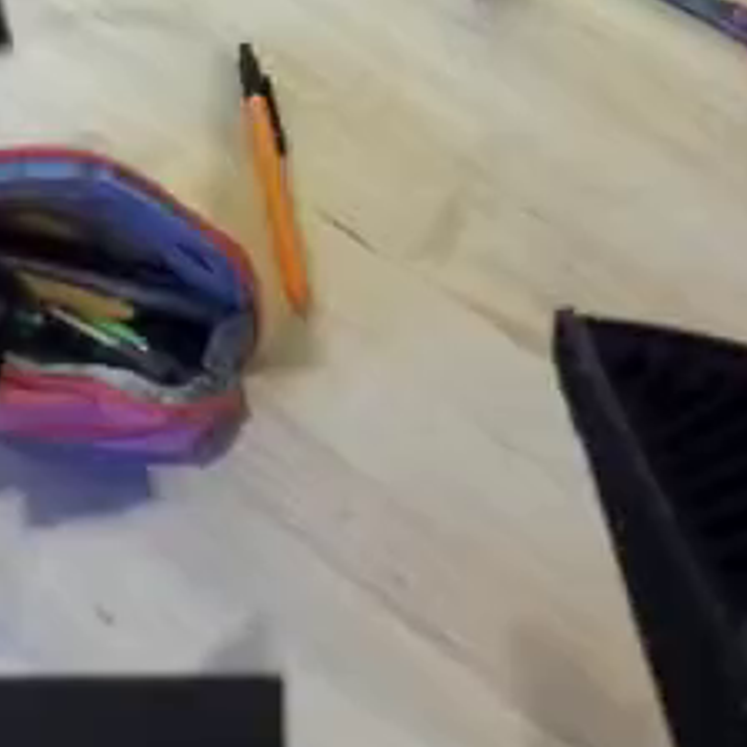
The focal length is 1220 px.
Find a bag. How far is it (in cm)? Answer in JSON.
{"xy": [138, 321], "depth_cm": 54.9}
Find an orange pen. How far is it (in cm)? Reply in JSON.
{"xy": [265, 115], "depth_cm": 61.4}
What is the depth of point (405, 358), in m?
0.57
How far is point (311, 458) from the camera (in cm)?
55.5
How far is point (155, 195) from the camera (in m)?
0.50
